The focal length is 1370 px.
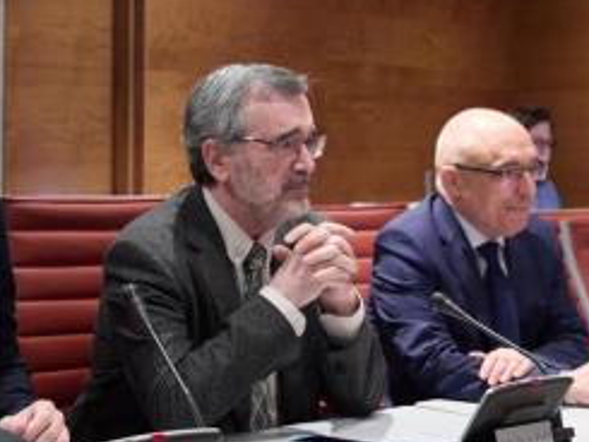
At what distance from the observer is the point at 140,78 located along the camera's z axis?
7.08m

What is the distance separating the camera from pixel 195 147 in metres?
2.42

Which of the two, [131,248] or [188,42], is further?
[188,42]

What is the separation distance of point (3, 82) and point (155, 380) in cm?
464

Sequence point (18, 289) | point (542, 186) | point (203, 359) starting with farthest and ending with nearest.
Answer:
1. point (542, 186)
2. point (18, 289)
3. point (203, 359)

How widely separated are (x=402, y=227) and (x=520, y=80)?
6453 millimetres

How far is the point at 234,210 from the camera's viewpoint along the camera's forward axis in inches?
94.9

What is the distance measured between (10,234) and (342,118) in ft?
17.6

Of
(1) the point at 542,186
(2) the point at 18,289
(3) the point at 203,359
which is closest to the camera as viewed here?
(3) the point at 203,359

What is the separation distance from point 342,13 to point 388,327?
5419 millimetres

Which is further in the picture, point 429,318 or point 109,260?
point 429,318

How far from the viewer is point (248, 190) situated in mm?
2362

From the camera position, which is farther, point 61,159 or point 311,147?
point 61,159

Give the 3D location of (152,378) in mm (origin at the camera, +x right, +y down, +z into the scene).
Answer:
(-224, 248, 2175)

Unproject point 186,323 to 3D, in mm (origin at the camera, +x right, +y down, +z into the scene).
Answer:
(-182, 171, 2314)

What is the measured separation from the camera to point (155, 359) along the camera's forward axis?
2177 millimetres

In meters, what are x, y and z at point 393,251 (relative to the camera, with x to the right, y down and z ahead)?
(0.21, 0.06, 2.95)

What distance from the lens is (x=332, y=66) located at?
317 inches

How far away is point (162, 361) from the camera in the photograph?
216cm

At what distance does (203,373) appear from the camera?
7.01ft

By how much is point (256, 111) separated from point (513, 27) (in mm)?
7155

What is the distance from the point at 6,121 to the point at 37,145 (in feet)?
0.73

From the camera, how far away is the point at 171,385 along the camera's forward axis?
214 cm
